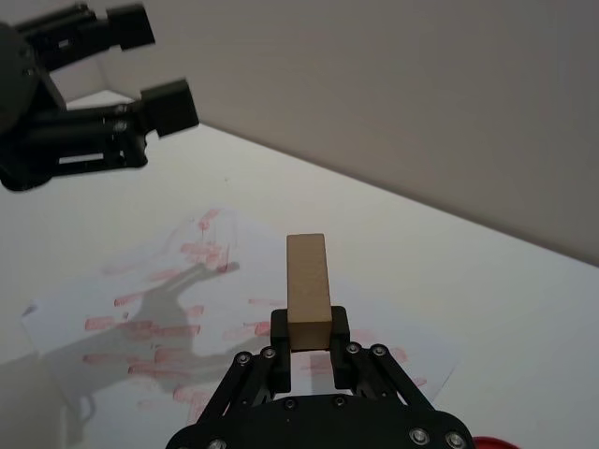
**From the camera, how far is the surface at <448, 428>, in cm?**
around 9.9 cm

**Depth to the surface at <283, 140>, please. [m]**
around 0.513 m

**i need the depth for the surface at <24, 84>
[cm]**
around 14.7 cm

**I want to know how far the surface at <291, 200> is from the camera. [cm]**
around 41.4 cm

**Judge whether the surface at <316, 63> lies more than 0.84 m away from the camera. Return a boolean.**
false

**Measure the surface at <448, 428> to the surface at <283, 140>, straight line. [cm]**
around 45.3 cm

